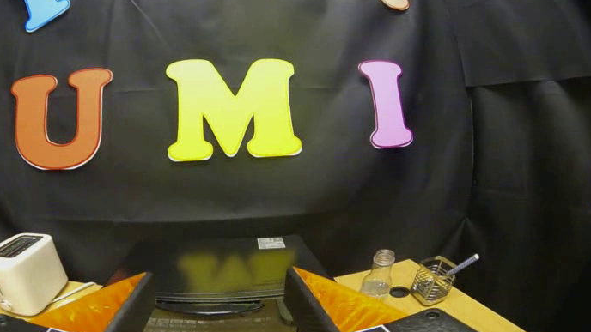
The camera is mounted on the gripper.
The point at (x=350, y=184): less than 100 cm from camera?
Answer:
yes
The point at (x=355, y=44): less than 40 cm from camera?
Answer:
no
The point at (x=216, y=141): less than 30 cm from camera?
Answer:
no
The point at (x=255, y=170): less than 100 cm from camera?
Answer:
yes
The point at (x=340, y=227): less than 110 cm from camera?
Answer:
yes
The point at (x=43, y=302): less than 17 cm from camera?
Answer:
no
